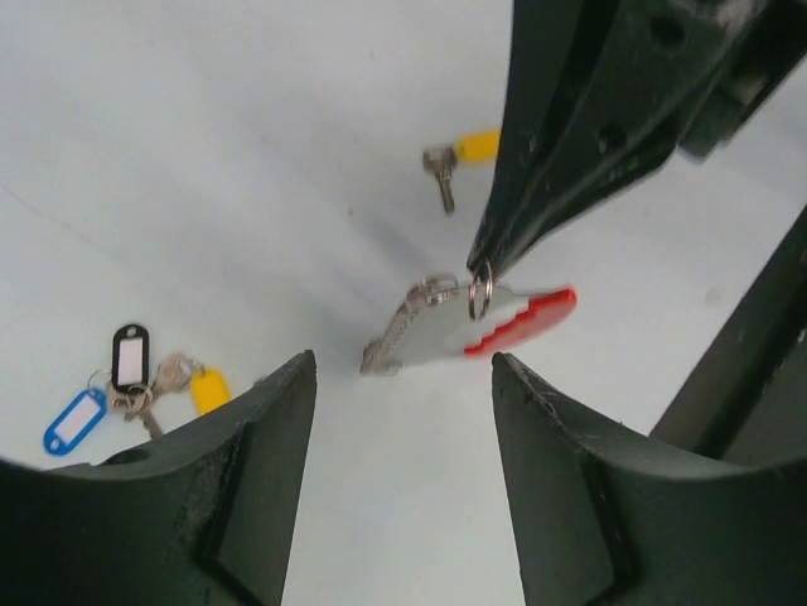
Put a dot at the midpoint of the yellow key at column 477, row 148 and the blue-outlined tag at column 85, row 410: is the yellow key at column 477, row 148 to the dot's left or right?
Right

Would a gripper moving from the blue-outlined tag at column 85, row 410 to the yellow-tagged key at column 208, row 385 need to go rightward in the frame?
Yes

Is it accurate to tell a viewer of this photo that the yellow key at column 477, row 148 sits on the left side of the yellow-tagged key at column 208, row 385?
No

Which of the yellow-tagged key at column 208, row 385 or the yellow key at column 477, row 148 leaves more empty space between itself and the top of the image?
The yellow-tagged key

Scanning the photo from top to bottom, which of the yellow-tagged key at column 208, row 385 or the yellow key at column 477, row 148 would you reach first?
The yellow key

